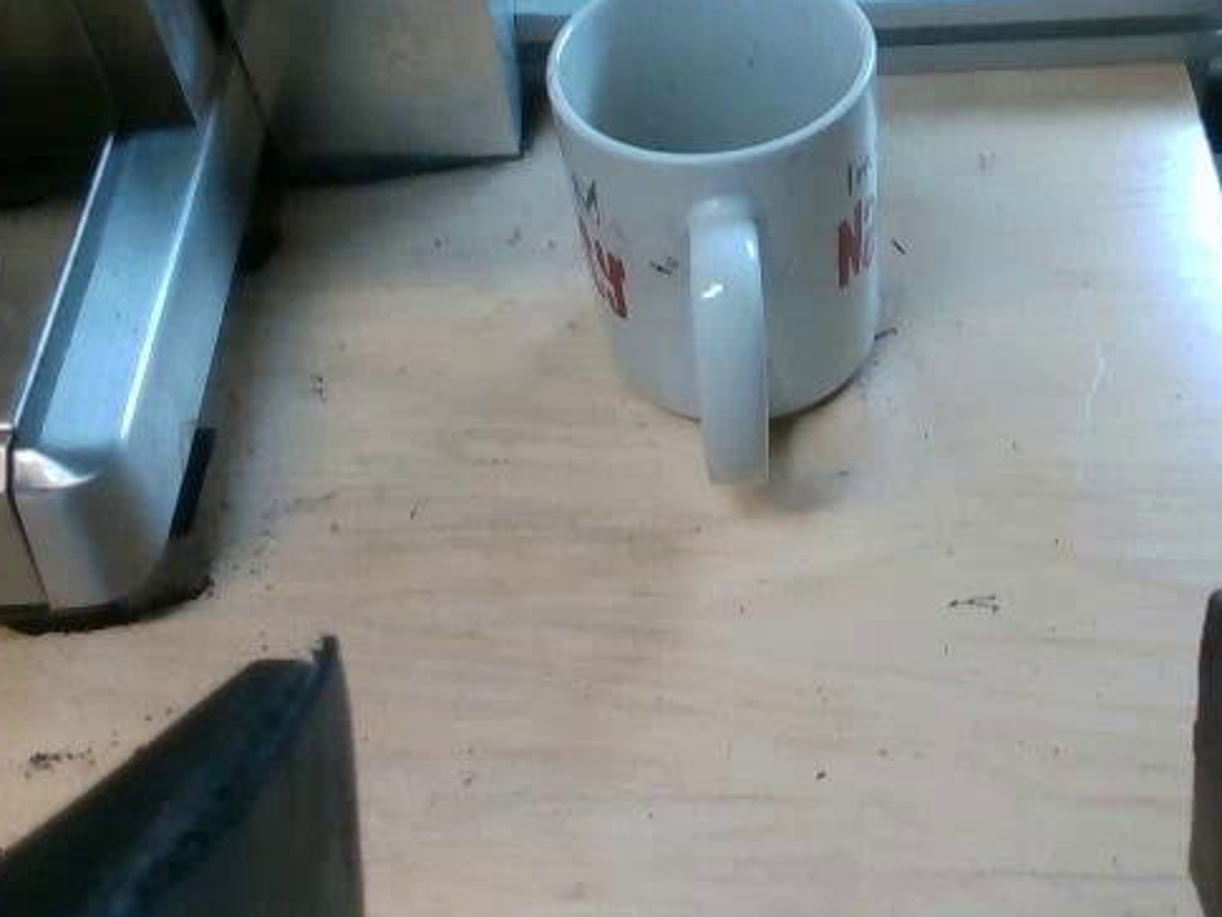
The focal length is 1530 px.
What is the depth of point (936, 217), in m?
0.476
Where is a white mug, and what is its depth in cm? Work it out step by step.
Position in the image: (714, 227)
Edge pixels: (577, 223), (874, 220)
Size in the image = sqrt((874 - 577)**2 + (223 - 220)**2) = 297 px
Physical size ~ 7.6 cm
Depth = focal length * physical size / size in the image = 1530 * 7.6 / 297 = 39.2 cm
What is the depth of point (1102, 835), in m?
0.345
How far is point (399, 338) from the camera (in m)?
0.454
